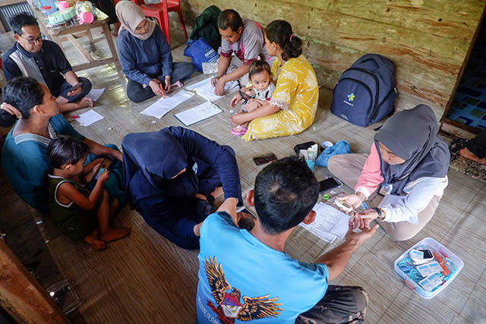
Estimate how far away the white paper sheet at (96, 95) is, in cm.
326.6
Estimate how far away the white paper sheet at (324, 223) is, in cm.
175.9
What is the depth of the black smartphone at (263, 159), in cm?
227.5
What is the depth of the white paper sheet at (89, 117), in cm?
289.8
